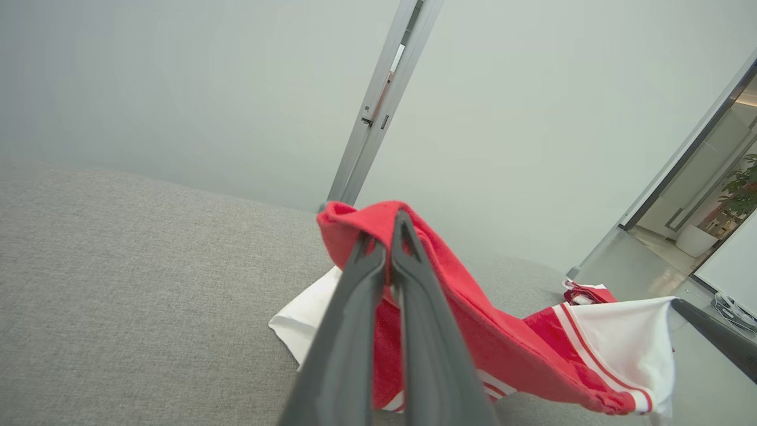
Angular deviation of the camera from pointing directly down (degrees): 64
